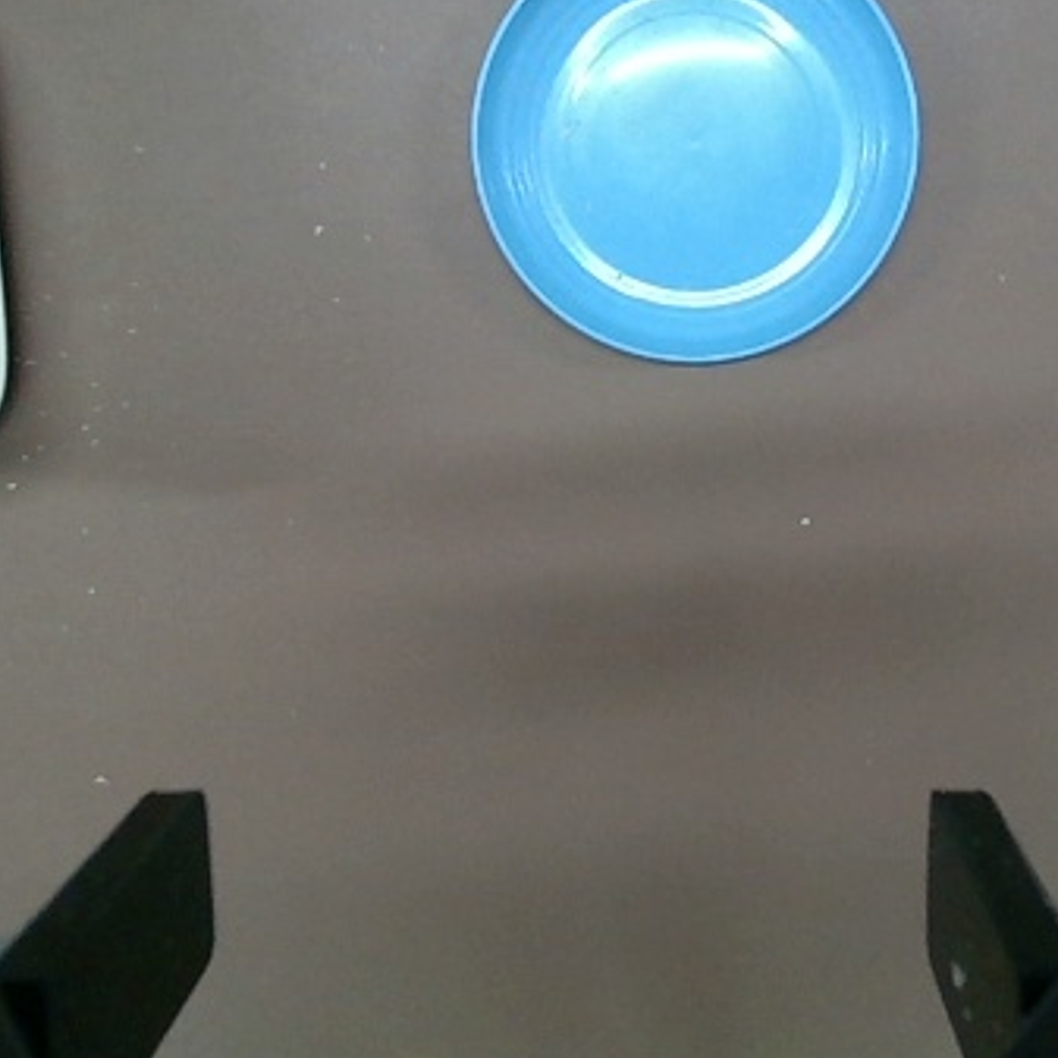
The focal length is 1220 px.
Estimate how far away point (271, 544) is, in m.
0.598
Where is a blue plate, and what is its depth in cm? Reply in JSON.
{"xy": [692, 108], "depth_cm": 55.7}
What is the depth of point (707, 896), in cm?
62.7
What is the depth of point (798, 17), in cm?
54.7
